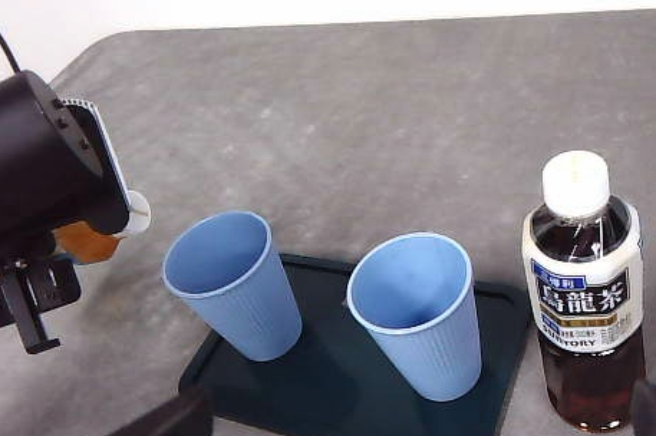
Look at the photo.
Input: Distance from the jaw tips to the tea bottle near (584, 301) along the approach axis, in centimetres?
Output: 19 cm
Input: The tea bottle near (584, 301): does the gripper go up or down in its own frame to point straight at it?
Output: down
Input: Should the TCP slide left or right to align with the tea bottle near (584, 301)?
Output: right
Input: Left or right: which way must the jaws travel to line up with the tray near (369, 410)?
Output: left
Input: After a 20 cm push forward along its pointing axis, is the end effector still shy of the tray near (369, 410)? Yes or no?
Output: yes
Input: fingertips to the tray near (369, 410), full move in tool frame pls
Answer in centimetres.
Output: 4 cm to the left, 21 cm down, 30 cm forward
